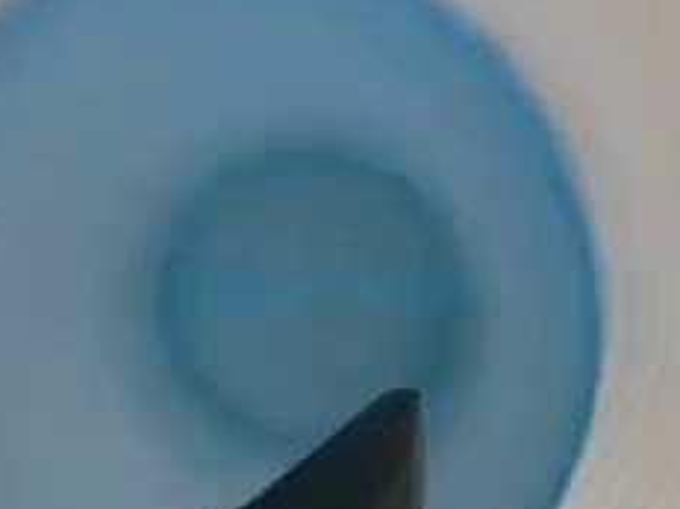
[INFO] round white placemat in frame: No.
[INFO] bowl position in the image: (222, 283)
